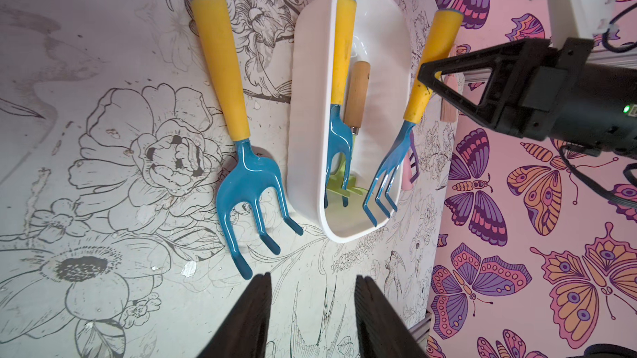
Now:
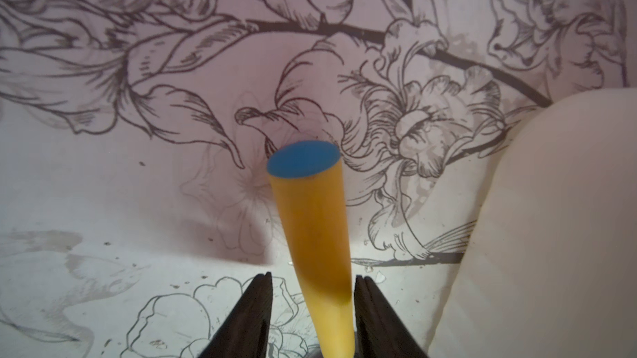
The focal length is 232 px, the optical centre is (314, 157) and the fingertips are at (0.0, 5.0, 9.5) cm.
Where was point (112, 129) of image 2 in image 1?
out of view
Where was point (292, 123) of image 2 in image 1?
out of view
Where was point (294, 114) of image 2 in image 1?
out of view
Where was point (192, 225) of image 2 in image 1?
[141, 39]
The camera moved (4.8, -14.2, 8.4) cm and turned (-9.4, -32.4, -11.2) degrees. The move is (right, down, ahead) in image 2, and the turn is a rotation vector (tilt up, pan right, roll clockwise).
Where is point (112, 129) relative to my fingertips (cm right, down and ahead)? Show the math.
Same point in image 1: out of view, so can't triangulate
Depth ~ 7.7 cm
Right of the camera = (x - centre x) * depth / focal length = (112 - 314) * 7.7 / 232 = -6.7 cm
Down from the camera = (y - centre y) * depth / focal length = (129 - 157) * 7.7 / 232 = -0.9 cm
From the fingertips = (right, down, depth) - fingertips = (-6.7, -0.9, 7.7) - (0.0, 5.0, 9.5) = (-6.7, -5.9, -1.8) cm
If I closed now, would that point be between the fingertips? no
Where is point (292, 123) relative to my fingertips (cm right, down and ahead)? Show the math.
Same point in image 1: out of view, so can't triangulate
Depth ~ 8.8 cm
Right of the camera = (x - centre x) * depth / focal length = (292 - 314) * 8.8 / 232 = -0.8 cm
Down from the camera = (y - centre y) * depth / focal length = (123 - 157) * 8.8 / 232 = -1.3 cm
From the fingertips = (right, down, depth) - fingertips = (-0.8, -1.3, 8.8) - (0.0, 5.0, 9.5) = (-0.8, -6.3, -0.7) cm
If I closed now, would that point be between the fingertips? no
